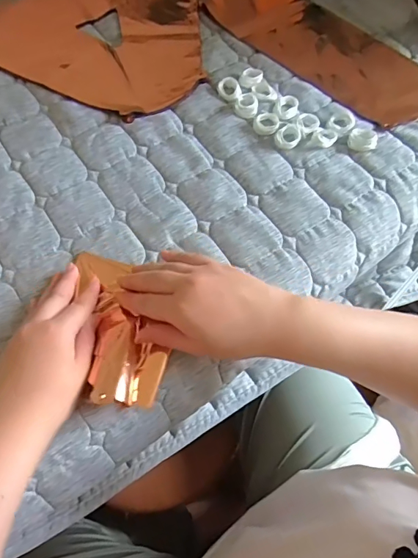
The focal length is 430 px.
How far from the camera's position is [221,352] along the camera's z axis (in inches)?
13.97

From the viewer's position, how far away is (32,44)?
57.5cm

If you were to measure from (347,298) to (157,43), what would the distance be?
1.458 feet

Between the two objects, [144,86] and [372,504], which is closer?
[372,504]

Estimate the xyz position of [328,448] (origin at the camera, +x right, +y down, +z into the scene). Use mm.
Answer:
(150, 213, 538)

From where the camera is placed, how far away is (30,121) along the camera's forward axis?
522mm

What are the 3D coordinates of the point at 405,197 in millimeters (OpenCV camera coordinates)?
(218, -90, 471)

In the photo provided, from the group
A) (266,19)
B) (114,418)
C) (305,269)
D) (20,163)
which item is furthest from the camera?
(266,19)

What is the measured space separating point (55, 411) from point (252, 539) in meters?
0.231

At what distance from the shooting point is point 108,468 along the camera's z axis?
40.9 centimetres

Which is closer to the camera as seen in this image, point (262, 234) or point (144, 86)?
point (262, 234)

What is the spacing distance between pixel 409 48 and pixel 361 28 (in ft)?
0.225

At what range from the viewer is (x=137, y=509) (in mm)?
625

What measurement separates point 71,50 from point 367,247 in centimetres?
46.0

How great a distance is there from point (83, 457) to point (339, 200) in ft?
1.195

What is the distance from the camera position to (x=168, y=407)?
0.419 metres

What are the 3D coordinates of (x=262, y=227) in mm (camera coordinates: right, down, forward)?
(57, -54, 451)

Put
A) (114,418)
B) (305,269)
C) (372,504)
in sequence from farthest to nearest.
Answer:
1. (305,269)
2. (114,418)
3. (372,504)

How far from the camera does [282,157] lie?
0.493 meters

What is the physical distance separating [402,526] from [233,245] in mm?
277

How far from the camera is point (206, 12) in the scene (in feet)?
1.949

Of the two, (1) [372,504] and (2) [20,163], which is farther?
(2) [20,163]

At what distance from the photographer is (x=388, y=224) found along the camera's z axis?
0.470 m
